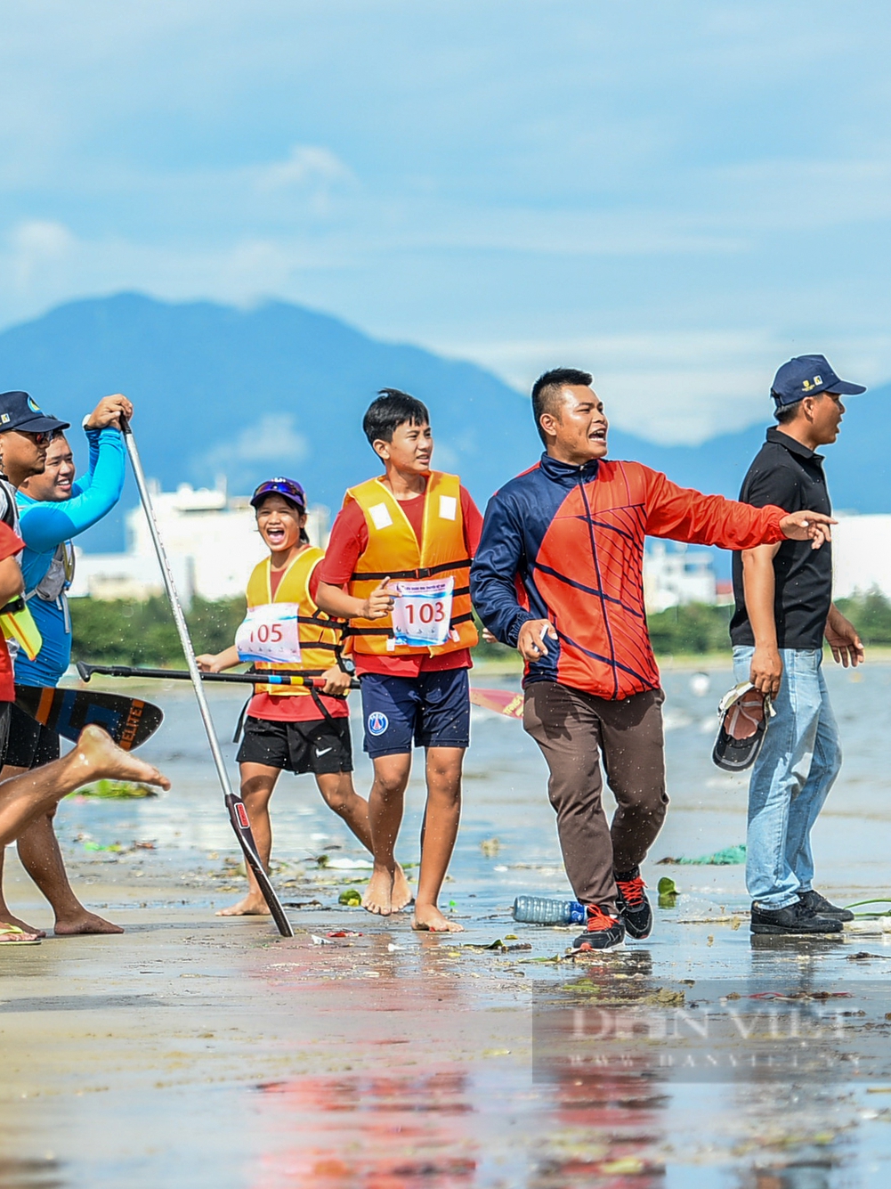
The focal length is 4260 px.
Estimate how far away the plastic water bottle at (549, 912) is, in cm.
1615.6
